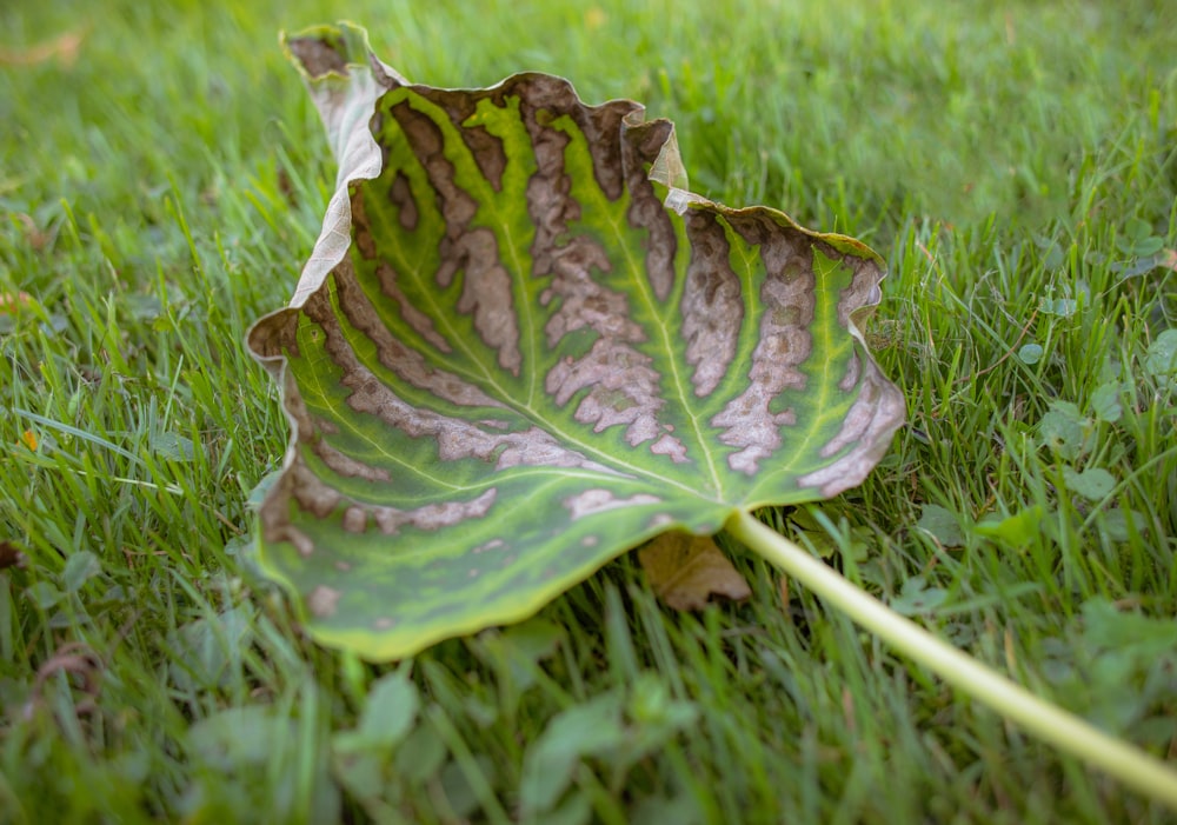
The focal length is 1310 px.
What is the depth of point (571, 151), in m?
0.609
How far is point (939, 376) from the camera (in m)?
0.600
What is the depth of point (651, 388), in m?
0.577
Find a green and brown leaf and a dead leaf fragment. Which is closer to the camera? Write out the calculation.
Green and brown leaf: at (540, 356), depth: about 60.2 cm
Dead leaf fragment: at (691, 571), depth: about 51.8 cm
Comparison: 51.8 < 60.2
Closer: dead leaf fragment
